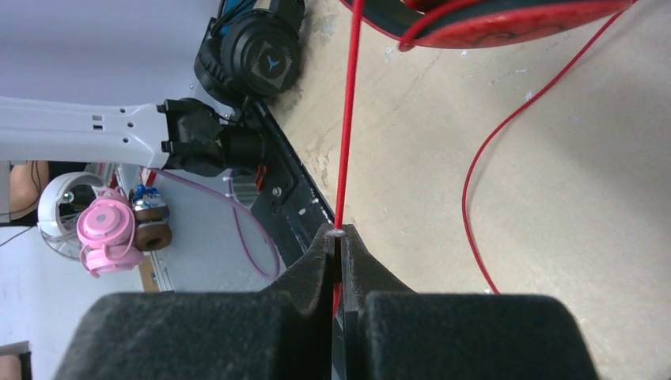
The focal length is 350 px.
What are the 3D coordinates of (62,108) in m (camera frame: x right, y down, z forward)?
(-0.283, -0.089, 0.344)

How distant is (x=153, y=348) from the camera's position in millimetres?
31

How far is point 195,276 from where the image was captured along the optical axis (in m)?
0.70

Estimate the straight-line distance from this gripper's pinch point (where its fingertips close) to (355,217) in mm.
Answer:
252

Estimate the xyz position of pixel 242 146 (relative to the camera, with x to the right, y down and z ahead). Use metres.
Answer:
(-0.137, -0.068, 0.475)

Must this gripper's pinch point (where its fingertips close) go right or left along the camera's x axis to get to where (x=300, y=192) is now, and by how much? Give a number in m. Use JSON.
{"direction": "left", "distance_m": 0.054}

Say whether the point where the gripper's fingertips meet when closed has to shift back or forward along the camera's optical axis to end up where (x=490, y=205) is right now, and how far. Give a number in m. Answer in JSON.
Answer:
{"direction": "forward", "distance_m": 0.143}

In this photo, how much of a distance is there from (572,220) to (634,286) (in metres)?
0.06

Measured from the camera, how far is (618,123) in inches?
9.11

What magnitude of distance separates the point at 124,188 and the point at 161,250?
37.4 cm

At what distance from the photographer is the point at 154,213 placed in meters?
0.75

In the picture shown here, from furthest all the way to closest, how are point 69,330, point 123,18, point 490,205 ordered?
point 69,330 > point 123,18 > point 490,205

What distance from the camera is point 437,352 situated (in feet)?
0.10

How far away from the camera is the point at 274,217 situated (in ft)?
1.64

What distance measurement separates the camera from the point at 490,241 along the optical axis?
11.56 inches

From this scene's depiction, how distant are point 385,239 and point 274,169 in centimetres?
20.4

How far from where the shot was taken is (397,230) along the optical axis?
0.36 meters

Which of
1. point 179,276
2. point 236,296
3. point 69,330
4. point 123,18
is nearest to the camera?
point 236,296

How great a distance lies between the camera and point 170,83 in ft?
2.24

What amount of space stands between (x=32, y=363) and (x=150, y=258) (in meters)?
1.86

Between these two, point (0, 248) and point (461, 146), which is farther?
point (0, 248)

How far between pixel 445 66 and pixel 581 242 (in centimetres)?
18.6

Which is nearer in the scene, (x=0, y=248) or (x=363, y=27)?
(x=363, y=27)

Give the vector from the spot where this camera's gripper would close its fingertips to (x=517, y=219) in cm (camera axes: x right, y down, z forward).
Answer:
(14.4, 0.4, 12.8)

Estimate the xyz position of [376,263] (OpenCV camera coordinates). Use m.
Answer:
(0.010, 0.019, 0.099)

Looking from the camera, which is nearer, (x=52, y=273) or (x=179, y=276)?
(x=179, y=276)

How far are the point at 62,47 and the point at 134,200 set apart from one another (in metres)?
0.33
